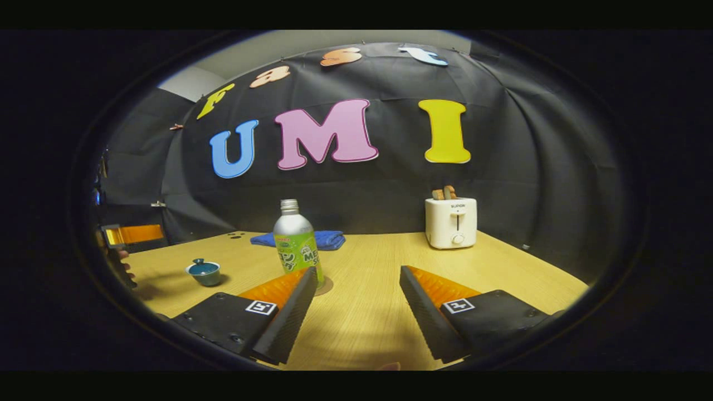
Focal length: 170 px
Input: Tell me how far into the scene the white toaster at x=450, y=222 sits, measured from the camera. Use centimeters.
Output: Roughly 38.6 centimeters from the viewpoint.
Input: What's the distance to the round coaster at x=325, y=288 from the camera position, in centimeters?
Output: Roughly 26.5 centimeters.
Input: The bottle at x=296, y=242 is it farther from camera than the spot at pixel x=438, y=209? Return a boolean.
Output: false
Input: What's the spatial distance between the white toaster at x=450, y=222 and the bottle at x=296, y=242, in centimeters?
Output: It comes to 36.6 centimeters.
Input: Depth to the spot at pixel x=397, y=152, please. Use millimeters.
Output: Maybe 517 millimeters.
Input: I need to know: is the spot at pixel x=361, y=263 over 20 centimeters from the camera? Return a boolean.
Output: true
